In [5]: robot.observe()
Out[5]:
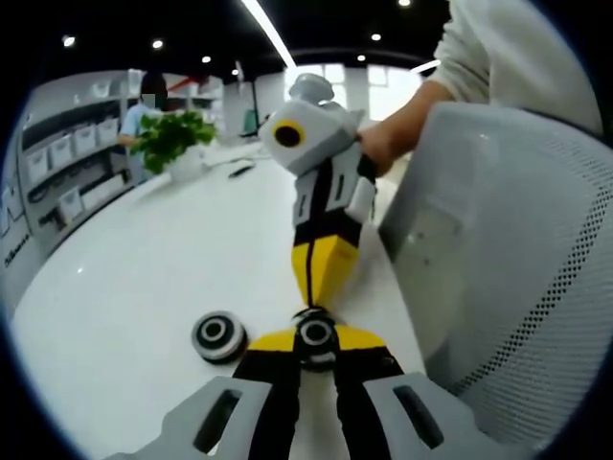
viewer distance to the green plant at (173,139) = 0.539 m.
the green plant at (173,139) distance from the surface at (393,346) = 0.806 m.
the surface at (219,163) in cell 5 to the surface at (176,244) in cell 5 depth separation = 0.614 m.
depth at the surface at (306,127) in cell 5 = 0.150 m.
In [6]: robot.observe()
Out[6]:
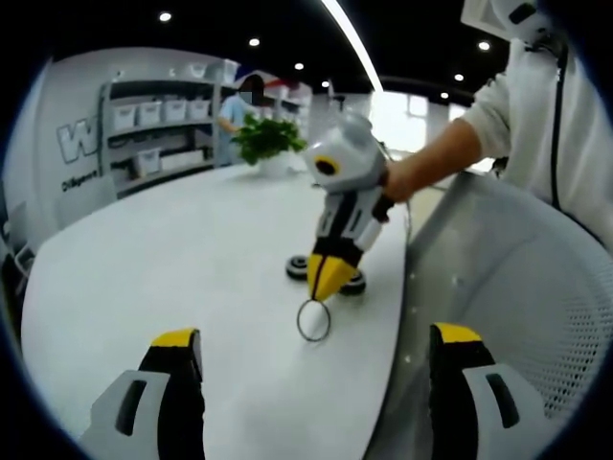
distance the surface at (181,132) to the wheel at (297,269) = 3.031 m.
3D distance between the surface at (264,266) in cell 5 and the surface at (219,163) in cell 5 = 0.868 m.
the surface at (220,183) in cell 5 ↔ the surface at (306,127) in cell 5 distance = 0.478 m.
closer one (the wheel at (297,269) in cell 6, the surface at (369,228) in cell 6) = The surface at (369,228) in cell 6.
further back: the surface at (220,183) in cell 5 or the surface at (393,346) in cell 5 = The surface at (220,183) in cell 5.
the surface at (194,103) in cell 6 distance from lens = 1.712 m.
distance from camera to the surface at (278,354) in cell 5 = 0.075 m.
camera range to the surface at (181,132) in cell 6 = 2.173 m.
